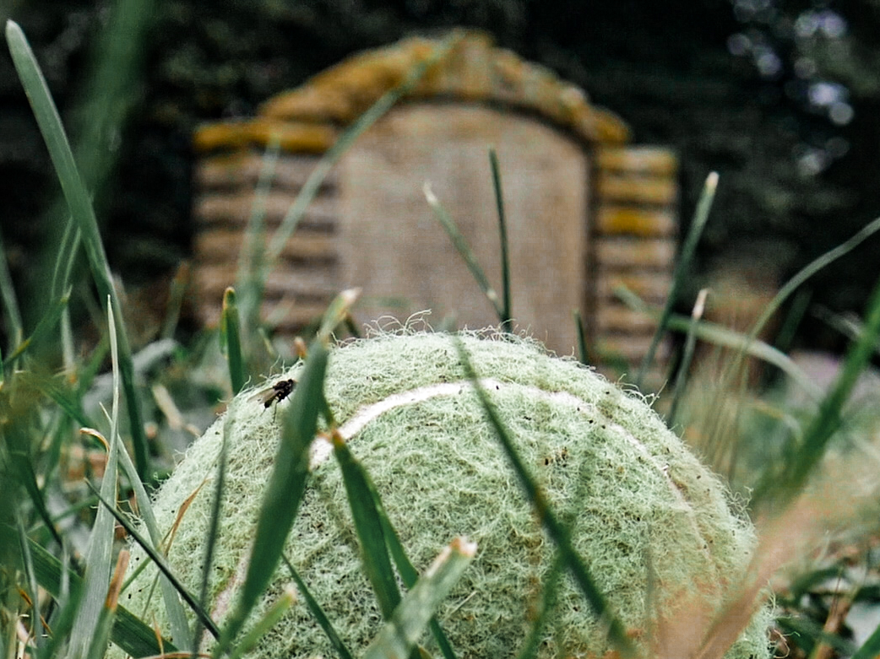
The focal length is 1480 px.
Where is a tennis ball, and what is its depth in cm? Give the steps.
Position in the image: (473, 498)
Edges: (161, 488), (750, 532)
Size in pixels = √((750 - 161)² + (532 - 488)²) = 591 px
Actual size ≈ 6.2 cm
Depth = focal length × actual size / size in pixels = 1480 × 6.2 / 591 = 15.5 cm
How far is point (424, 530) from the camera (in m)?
0.148
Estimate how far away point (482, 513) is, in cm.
15.0
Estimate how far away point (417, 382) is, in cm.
16.5
